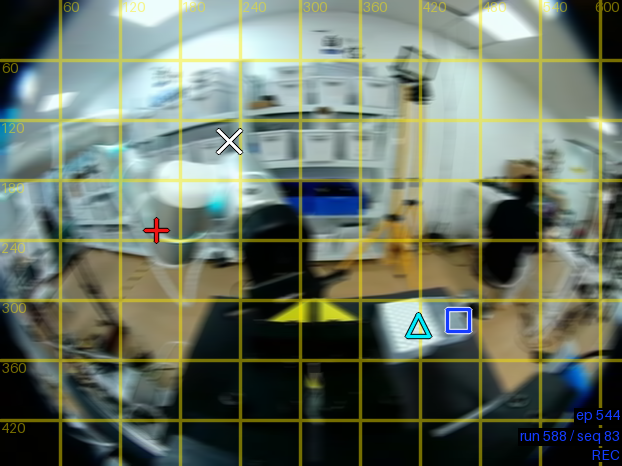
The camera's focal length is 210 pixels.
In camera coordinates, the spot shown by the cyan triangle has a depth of 34cm.
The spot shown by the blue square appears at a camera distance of 36cm.
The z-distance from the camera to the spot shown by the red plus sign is 24cm.
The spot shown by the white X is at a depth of 148cm.
